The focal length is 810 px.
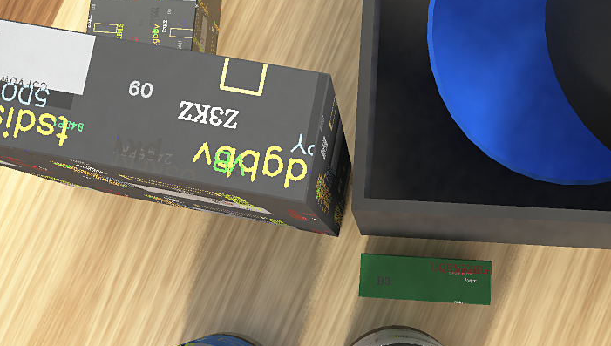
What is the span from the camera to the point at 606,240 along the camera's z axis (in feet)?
1.50

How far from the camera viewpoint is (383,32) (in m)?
0.59

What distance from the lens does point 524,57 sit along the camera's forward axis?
536 millimetres

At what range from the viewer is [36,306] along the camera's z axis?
0.59m

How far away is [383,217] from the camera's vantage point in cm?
39.1

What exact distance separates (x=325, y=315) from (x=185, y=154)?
0.28 meters

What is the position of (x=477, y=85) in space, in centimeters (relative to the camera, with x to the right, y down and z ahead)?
(11.2, -5.7, 52.8)

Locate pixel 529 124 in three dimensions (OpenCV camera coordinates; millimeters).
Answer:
(147, -32, 535)

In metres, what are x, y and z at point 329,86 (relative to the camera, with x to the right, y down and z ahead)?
(0.009, -0.034, 0.321)

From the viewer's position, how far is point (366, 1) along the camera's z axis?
0.37 m

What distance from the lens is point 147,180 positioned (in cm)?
36.0

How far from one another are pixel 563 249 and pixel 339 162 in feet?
0.66

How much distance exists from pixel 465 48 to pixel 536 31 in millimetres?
50

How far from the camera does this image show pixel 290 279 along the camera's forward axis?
1.887 ft

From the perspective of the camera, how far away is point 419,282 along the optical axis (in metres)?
0.49
